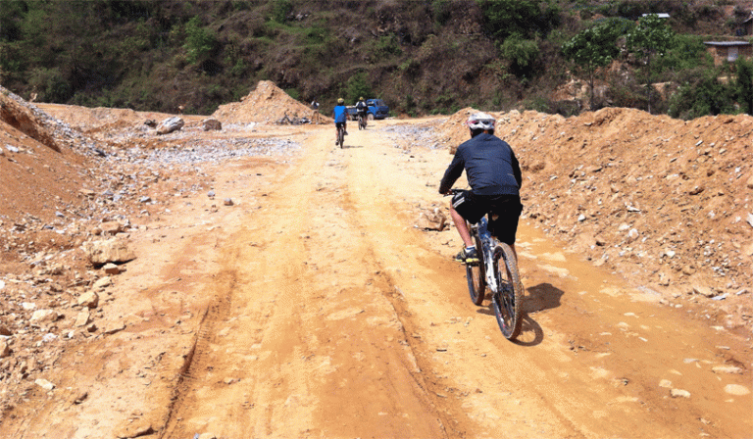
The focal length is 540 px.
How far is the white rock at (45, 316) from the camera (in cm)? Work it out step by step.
Opposite edges: (30, 318), (57, 316)
Real span: about 26.0 cm
Span in pixels = sqrt((57 - 30)^2 + (318 - 316)^2) = 27 px
Distance = focal length * real span / span in pixels = 540 * 26.0 / 27 = 520.0 cm
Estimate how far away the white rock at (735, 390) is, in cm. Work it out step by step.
Opposite edges: (723, 388), (750, 391)
Real span: about 18.3 cm
Span in pixels = sqrt((750 - 723)^2 + (391 - 388)^2) = 27 px
Distance = focal length * real span / span in pixels = 540 * 18.3 / 27 = 366.0 cm
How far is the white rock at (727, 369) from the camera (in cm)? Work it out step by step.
Opposite edges: (712, 368), (742, 370)
Real span: about 22.5 cm
Span in pixels = sqrt((742 - 712)^2 + (370 - 368)^2) = 30 px
Distance = focal length * real span / span in pixels = 540 * 22.5 / 30 = 405.0 cm
